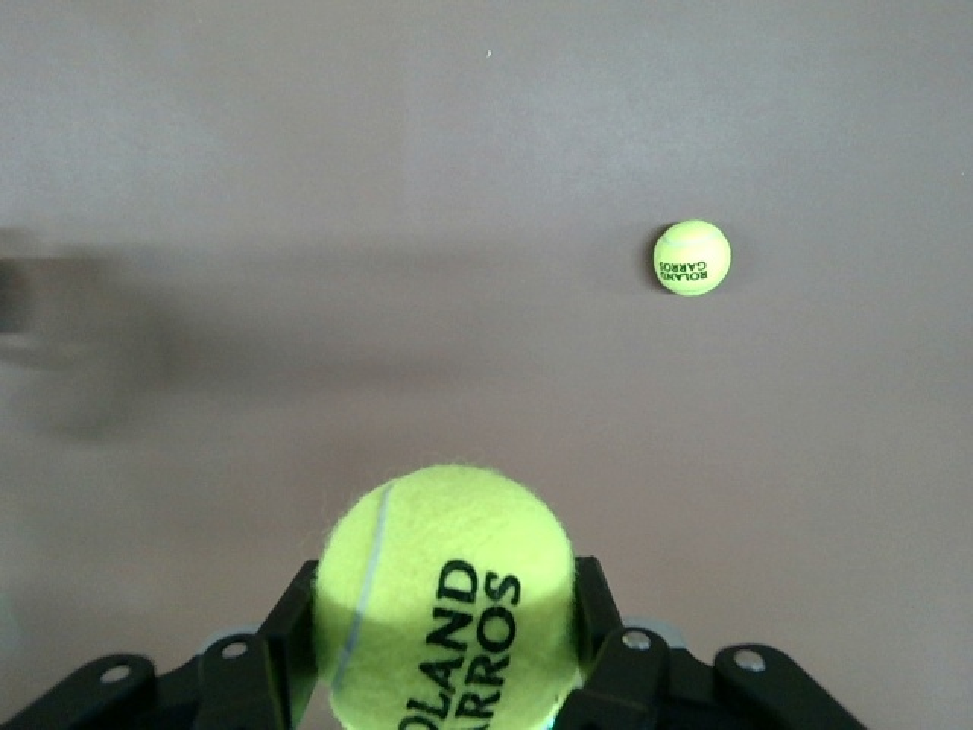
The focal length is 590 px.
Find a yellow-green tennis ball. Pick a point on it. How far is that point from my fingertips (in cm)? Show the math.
Where the fingertips would meet: pixel (451, 581), depth: about 16.4 cm
Yellow-green tennis ball: pixel (690, 257), depth: about 52.0 cm
Forward = object depth - fingertip depth = 52.0 - 16.4 = 35.6 cm
Right of the fingertips: about 18.9 cm
Down from the fingertips: about -15.7 cm
Straight-line distance = sqrt(forward^2 + right^2 + down^2) = sqrt(35.6^2 + 18.9^2 + (-15.7)^2) = 43.3 cm
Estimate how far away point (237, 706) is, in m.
0.091
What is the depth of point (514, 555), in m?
0.133
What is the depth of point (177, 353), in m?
0.624
